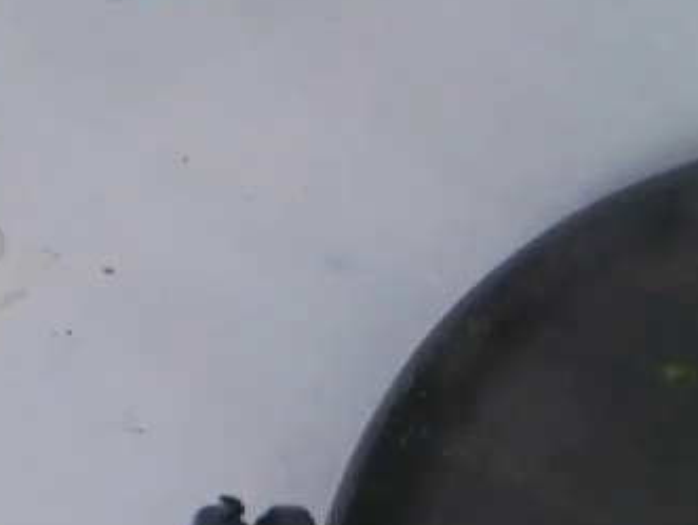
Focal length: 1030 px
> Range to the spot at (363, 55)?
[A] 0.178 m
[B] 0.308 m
B
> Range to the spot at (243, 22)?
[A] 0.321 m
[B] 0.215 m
A
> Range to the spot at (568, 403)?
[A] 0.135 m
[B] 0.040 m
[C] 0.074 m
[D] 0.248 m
D
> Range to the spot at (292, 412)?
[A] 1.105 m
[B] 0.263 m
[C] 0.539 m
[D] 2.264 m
B
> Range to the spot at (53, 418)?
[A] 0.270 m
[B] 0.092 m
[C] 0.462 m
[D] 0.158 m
A
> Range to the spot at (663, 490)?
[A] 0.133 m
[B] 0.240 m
B
